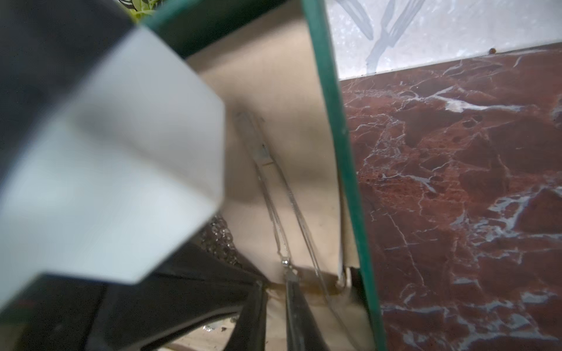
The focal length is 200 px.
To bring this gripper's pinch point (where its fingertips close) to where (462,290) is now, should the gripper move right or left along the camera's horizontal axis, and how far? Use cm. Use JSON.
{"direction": "right", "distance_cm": 14.2}

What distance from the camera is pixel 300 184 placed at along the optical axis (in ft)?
0.271

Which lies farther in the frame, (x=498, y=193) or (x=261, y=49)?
(x=498, y=193)

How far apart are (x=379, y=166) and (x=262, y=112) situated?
216 millimetres

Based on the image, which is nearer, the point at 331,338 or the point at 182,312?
the point at 182,312

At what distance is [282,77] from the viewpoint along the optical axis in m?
0.063

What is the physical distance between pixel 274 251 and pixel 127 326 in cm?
6.4

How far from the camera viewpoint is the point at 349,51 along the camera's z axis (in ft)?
1.268

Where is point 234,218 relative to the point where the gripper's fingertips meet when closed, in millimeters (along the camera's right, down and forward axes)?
(-22, -30, 12)

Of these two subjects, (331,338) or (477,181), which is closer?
(331,338)

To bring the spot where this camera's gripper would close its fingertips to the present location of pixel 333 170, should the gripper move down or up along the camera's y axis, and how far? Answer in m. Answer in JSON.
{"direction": "up", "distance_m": 0.053}

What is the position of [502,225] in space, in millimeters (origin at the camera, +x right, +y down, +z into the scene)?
(188, 38, 162)

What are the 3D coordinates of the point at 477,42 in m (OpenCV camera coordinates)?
(0.312, -0.192, 0.302)

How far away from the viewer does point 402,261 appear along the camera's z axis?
176 millimetres

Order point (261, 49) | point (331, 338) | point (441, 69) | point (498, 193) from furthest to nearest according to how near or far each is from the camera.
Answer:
1. point (441, 69)
2. point (498, 193)
3. point (331, 338)
4. point (261, 49)

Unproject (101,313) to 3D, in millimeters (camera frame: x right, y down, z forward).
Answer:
(-55, 40, 62)

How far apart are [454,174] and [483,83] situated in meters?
0.144

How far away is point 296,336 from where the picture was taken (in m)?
0.064

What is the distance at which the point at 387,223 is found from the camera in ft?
0.655

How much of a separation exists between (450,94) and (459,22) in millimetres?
127

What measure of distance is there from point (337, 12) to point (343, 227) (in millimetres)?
406

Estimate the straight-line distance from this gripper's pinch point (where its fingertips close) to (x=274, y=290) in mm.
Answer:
24

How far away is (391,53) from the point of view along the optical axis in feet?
1.180

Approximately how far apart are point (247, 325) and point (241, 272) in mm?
44

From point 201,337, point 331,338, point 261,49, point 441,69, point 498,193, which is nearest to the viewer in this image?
point 261,49

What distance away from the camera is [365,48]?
0.372 meters

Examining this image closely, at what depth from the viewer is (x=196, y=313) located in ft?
0.271
